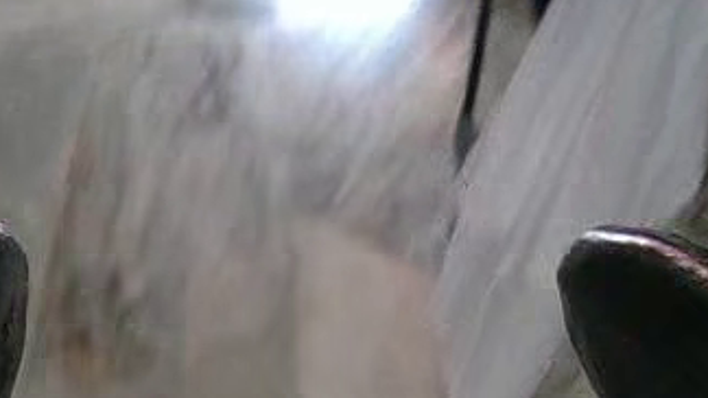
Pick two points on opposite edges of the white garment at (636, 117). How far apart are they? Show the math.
True span ≈ 11.9 cm
Edge pixels: (523, 60), (704, 152)
Span in pixels = sqrt((704 - 523)^2 + (152 - 60)^2) = 203 px
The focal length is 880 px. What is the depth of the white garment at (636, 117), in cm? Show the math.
Depth = focal length * true span / span in pixels = 880 * 11.9 / 203 = 51.6 cm
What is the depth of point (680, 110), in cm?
50.3
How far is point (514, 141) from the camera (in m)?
0.568
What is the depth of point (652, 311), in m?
0.086
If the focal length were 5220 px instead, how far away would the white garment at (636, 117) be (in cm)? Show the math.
Depth = focal length * true span / span in pixels = 5220 * 11.9 / 203 = 306.0 cm
